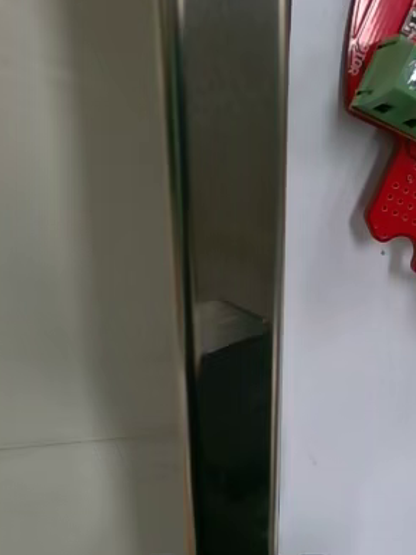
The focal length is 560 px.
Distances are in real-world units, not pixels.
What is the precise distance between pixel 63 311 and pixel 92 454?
33mm

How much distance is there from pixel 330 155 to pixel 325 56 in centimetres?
1.8

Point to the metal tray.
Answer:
(232, 132)

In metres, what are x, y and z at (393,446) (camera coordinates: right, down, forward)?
(0.046, 0.042, 0.136)

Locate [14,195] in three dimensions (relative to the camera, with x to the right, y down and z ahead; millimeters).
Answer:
(-32, -14, 97)

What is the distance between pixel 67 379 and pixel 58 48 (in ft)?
0.20

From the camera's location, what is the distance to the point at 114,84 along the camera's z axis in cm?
9.4

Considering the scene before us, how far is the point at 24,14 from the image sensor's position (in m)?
0.09

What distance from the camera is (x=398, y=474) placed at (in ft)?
0.46

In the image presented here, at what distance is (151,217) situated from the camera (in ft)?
0.34

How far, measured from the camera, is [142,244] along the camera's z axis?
104 millimetres

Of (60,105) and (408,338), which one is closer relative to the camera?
(60,105)

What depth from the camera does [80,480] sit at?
0.12m

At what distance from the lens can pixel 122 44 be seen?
9.2 centimetres

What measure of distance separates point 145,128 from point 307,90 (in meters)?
0.03

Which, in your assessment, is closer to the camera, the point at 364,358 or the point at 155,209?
the point at 155,209

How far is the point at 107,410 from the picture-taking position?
114 millimetres
